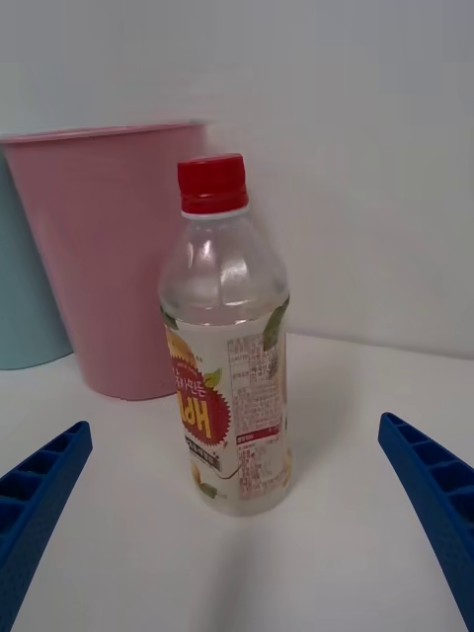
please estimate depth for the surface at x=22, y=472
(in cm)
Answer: About 11.0 cm
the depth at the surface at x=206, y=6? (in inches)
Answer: About 12.9 in
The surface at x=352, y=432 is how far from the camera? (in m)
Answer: About 0.300 m
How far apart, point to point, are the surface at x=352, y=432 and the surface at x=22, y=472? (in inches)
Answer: About 9.7 in
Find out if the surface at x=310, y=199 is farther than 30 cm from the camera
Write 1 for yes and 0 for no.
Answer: 1
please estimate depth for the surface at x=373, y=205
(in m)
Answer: About 0.350 m
